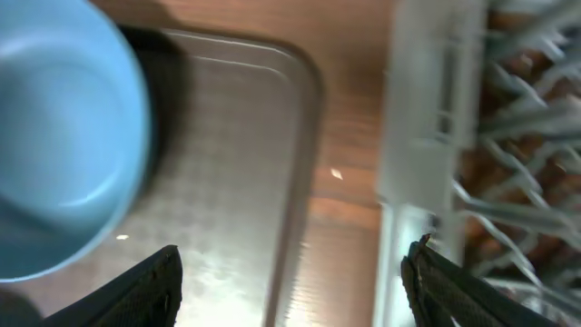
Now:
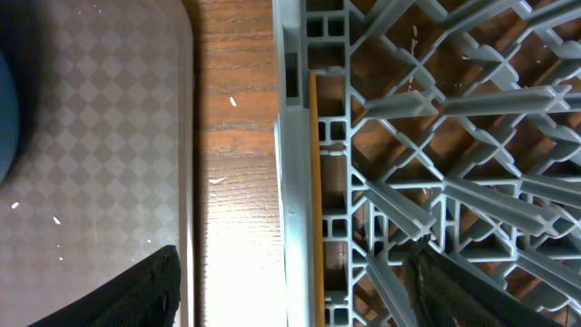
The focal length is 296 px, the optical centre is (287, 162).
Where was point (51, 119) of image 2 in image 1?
[174, 165]
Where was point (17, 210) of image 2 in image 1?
[122, 242]
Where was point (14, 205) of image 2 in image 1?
[122, 237]
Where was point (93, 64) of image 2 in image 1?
[221, 124]
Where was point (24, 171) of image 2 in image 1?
[139, 206]
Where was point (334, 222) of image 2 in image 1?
hidden
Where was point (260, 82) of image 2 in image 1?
[366, 160]
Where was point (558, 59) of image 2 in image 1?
out of view
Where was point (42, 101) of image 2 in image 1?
[169, 148]
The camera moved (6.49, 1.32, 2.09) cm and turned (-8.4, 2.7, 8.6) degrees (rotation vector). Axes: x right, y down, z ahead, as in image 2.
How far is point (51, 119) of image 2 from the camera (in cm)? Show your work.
Match in image 1: (174, 165)
Lens distortion: small
Without the rotation = (174, 165) rotated by (8.4, -2.7, -8.6) degrees = (156, 140)
Disparity in x = 156 - 51 = 105 px
Pixels from centre = 156 - 287 = -131 px
Depth = (focal length × move right - pixels from centre × move ahead) / disparity = (296 × 6.49 - (-131) × 2.09) / 105 = (1921.04 - (-273.79)) / 105 = 2194.83 / 105 = 20.9 cm
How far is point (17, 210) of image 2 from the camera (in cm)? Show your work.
Match in image 1: (122, 242)
Lens distortion: small
Without the rotation = (122, 242) rotated by (8.4, -2.7, -8.6) degrees = (120, 223)
Disparity in x = 120 - 17 = 103 px
Pixels from centre = 120 - 287 = -167 px
Depth = (focal length × move right - pixels from centre × move ahead) / disparity = (296 × 6.49 - (-167) × 2.09) / 103 = (1921.04 - (-349.03)) / 103 = 2270.07 / 103 = 22.0 cm
